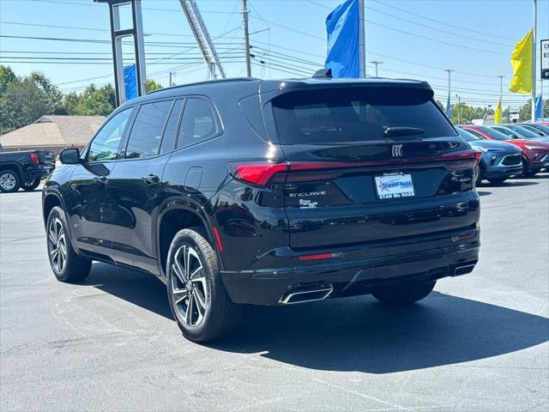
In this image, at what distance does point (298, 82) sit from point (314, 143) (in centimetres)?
52

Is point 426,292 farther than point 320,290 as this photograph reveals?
Yes

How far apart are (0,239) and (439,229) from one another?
8857mm

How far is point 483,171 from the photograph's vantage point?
61.9 ft

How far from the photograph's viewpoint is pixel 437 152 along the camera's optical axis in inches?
202

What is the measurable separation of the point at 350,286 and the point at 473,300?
2253 millimetres

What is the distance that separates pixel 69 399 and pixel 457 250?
287 cm

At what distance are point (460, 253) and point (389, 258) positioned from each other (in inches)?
27.7

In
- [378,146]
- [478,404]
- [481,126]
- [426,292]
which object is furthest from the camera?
[481,126]

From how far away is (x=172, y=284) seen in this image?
18.4 ft

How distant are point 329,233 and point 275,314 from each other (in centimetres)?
185

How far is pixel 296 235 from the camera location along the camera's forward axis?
4.62 metres

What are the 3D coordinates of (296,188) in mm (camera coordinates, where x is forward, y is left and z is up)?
(4648, -143, 115)

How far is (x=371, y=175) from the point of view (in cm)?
488

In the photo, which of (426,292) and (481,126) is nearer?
(426,292)

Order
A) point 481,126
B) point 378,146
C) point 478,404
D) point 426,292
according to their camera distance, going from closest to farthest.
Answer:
1. point 478,404
2. point 378,146
3. point 426,292
4. point 481,126

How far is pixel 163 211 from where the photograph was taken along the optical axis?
560cm

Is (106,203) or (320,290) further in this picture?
(106,203)

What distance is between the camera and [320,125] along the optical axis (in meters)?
4.91

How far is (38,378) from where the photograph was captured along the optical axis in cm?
482

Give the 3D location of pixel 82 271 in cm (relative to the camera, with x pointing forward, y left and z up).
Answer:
(789, 212, -73)

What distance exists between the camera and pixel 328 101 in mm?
5004

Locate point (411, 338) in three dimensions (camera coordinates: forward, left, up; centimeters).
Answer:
(543, -104, -101)
